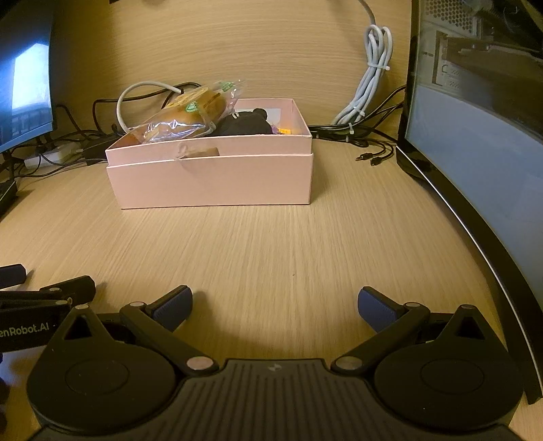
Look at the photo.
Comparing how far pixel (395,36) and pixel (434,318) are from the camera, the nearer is pixel (434,318).
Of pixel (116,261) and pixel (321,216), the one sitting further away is pixel (321,216).
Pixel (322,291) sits 16.4 cm from the camera.
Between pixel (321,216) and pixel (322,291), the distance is 8.4 cm.
